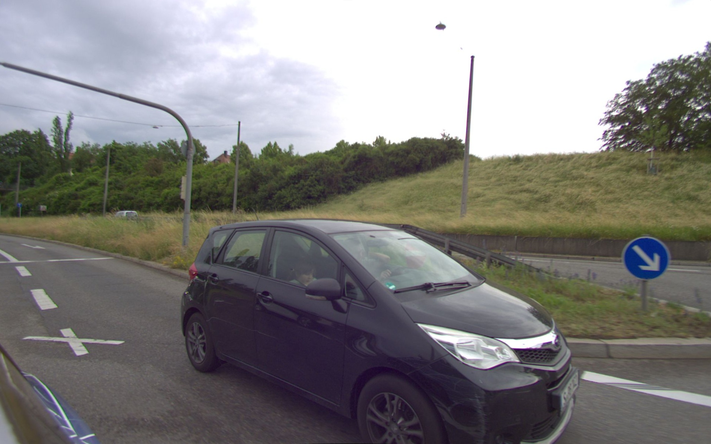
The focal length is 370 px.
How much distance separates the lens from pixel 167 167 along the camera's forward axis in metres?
68.4

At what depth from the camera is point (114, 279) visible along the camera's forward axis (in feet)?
35.0

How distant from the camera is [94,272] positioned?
1218cm

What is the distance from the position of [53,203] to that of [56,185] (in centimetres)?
936

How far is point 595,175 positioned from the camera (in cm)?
2663

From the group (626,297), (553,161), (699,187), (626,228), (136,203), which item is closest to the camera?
(626,297)

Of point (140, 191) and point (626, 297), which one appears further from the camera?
point (140, 191)

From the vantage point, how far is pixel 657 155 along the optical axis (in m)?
29.7

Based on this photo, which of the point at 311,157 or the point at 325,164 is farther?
the point at 311,157

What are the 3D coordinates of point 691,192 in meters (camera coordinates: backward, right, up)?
(-21.74, 20.08, 1.63)

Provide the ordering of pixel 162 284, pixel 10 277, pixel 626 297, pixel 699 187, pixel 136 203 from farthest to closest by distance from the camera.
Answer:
1. pixel 136 203
2. pixel 699 187
3. pixel 10 277
4. pixel 162 284
5. pixel 626 297

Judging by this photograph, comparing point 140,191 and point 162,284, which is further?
point 140,191

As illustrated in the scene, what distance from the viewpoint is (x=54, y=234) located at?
2627 cm

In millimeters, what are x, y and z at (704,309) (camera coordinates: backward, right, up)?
(-5108, 4907, -1195)

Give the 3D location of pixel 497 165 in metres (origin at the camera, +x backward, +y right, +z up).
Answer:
(-35.00, 13.99, 5.12)

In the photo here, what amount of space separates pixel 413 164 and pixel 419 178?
7.76ft

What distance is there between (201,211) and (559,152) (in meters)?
41.3

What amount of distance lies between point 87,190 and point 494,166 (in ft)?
233

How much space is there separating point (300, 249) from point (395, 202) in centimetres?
2714

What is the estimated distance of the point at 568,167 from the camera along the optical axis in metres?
29.4

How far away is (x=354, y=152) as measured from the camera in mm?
41282

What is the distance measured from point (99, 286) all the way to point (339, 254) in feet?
27.3

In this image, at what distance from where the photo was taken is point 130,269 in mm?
12964
